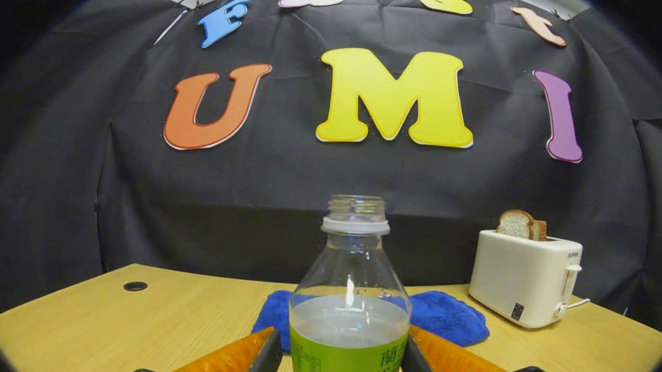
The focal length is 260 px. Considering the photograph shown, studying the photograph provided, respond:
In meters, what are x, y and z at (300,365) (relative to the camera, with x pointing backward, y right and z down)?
(-0.087, -0.015, 0.093)

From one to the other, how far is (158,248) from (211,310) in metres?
0.318

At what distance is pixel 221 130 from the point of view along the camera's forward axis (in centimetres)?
51.8

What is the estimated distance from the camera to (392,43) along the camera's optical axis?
50.5cm

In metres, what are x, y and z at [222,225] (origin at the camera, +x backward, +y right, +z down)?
(-0.477, -0.226, 0.085)

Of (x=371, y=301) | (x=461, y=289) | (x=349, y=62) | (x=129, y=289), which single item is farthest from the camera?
(x=349, y=62)

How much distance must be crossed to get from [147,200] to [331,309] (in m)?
0.629

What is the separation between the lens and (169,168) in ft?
1.687

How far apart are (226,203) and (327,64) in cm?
41.2

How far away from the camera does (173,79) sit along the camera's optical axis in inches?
23.20

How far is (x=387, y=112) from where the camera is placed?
47.1 cm

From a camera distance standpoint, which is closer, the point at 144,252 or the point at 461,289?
the point at 461,289

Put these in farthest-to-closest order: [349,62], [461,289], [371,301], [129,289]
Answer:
1. [349,62]
2. [461,289]
3. [129,289]
4. [371,301]

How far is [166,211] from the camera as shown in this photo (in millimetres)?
498

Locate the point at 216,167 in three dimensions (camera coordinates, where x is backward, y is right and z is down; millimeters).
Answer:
(-497, -244, -52)

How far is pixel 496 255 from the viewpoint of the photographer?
337mm

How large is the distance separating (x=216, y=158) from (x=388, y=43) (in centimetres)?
50.1

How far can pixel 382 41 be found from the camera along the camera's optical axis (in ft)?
1.676

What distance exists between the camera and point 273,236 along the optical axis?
0.463 meters

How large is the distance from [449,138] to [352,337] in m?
0.469

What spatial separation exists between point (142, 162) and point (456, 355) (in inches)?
29.27

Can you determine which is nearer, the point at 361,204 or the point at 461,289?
the point at 361,204

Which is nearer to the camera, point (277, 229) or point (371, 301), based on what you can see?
point (371, 301)
